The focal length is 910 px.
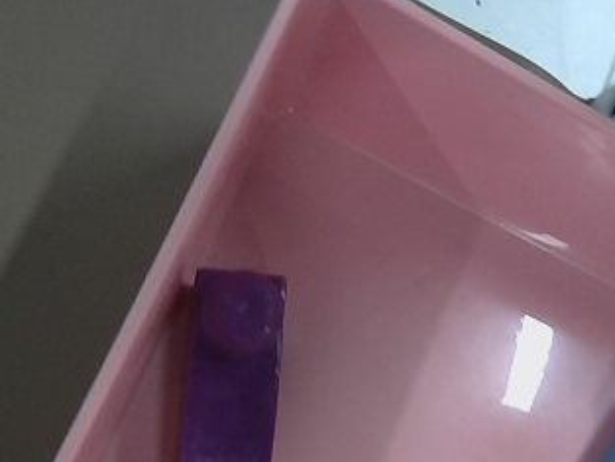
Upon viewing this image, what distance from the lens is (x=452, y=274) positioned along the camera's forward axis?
374mm

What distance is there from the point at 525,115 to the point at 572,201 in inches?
2.13

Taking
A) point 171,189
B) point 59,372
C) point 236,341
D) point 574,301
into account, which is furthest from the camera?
point 574,301

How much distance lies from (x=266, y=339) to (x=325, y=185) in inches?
3.50

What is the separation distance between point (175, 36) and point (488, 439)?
203 mm

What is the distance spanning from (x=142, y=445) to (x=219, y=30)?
16.5 centimetres

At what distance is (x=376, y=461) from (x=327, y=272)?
0.251ft

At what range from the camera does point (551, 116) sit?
298mm

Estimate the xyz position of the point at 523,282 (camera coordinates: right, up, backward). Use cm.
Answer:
(9.1, -2.1, -38.0)

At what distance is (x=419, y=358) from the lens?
36.4cm

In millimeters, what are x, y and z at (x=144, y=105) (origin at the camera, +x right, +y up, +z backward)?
(-62, 48, -364)

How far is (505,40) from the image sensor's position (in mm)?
528

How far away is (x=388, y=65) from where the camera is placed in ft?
1.029

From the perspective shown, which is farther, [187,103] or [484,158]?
[187,103]

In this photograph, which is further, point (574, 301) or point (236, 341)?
point (574, 301)

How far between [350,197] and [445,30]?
4.03 inches

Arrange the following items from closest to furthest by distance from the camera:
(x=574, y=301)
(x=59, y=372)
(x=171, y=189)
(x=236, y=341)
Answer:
(x=236, y=341), (x=59, y=372), (x=171, y=189), (x=574, y=301)

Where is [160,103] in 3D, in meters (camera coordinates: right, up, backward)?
(-0.056, 0.049, -0.365)

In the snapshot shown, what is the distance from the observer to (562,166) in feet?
1.058

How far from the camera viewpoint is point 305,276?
0.361 metres

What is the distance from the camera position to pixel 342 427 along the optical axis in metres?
0.352

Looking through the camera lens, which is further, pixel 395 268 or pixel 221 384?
pixel 395 268

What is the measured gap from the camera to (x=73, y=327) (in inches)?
13.46
